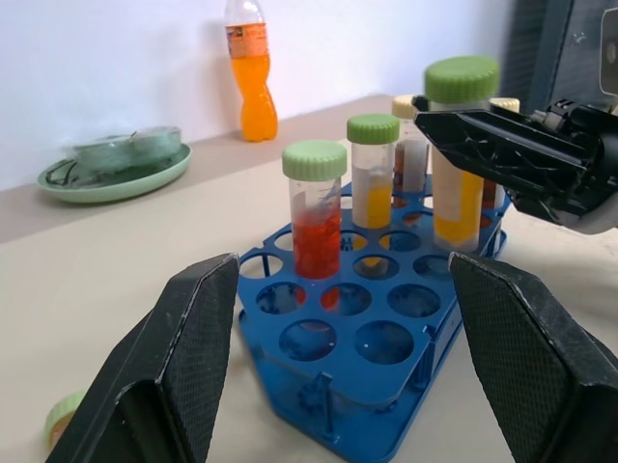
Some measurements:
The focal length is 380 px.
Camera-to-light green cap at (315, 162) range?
18.7 centimetres
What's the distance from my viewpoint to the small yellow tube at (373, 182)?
25.0 centimetres
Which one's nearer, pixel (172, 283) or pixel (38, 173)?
pixel (172, 283)
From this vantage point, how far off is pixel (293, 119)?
75.4 centimetres
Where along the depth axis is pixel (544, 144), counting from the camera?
17.2 centimetres
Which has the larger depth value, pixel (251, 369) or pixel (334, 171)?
pixel (251, 369)
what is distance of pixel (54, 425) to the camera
17.0 centimetres
